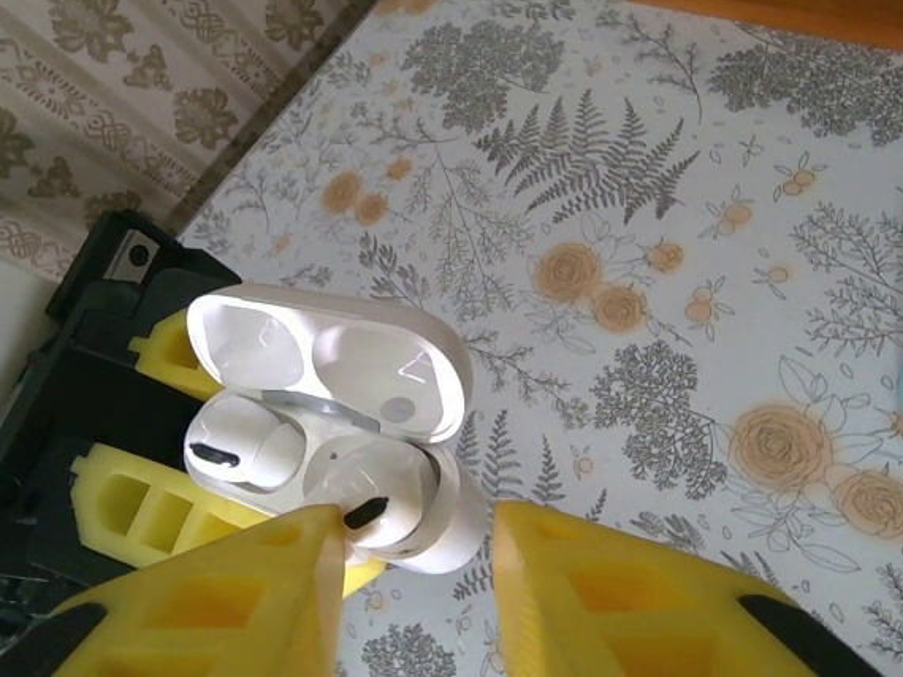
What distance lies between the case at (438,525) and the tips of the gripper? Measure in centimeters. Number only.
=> 0.6
